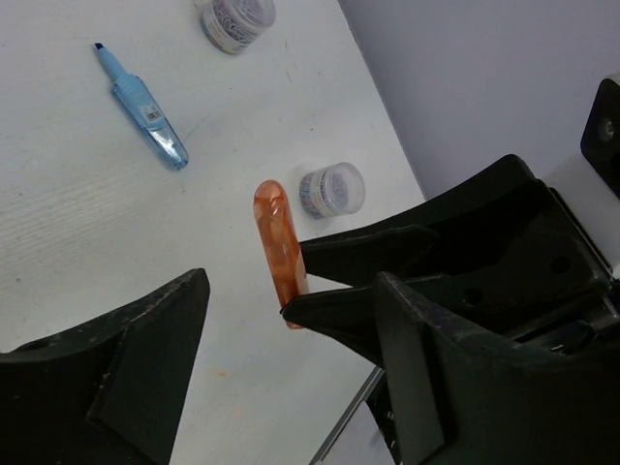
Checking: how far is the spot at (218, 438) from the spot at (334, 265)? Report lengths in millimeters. 224 millimeters
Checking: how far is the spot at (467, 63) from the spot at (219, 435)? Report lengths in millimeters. 591 millimeters
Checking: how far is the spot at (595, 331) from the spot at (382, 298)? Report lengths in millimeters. 93 millimeters
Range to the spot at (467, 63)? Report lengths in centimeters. 56.9 centimeters
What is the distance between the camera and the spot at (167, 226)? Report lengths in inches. 12.9 inches
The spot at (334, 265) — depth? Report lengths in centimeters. 19.4 centimeters
